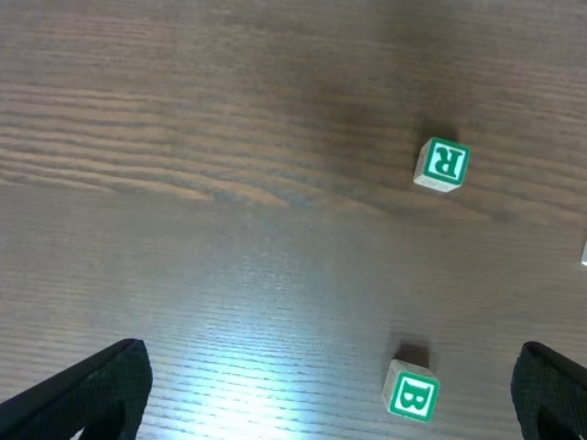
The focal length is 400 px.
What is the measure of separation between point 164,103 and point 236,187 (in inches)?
3.52

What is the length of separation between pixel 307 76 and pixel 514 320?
9.93 inches

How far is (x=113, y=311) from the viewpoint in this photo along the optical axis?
31.3 cm

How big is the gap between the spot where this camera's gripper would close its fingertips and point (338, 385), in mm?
224

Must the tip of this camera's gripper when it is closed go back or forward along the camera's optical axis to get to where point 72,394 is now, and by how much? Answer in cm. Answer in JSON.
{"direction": "back", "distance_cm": 2.3}

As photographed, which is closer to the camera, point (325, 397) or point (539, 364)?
point (539, 364)

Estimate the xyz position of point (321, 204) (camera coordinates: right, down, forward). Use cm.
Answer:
(2.2, -1.2, 31.0)

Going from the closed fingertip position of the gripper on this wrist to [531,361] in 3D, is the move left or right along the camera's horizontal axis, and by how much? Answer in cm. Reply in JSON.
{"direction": "right", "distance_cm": 4.5}

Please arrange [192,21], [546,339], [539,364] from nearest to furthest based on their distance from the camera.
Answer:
[539,364] → [546,339] → [192,21]

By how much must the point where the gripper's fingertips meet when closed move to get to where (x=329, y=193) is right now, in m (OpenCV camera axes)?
(0.021, -0.054, 0.215)

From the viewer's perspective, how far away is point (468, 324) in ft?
0.969

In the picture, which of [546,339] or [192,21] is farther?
[192,21]

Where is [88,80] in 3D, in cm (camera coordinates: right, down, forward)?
(-16.2, -11.2, 32.9)

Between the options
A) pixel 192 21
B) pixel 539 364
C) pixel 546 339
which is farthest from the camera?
pixel 192 21

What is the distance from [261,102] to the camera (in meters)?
0.319

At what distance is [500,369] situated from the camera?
0.291 meters

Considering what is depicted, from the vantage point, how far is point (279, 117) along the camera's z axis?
0.317 metres

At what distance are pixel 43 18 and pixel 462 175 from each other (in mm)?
352

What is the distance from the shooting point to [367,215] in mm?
307

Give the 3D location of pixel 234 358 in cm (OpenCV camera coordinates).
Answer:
(-4.4, 10.5, 30.5)

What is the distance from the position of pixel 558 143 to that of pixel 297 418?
11.73 inches

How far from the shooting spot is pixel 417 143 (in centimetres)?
30.9

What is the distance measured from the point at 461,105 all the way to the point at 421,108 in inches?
1.30

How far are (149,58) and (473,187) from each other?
0.279 metres

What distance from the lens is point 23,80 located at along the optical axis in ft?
1.091

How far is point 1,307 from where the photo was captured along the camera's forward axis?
0.318 m

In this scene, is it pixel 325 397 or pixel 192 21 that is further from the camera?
pixel 192 21
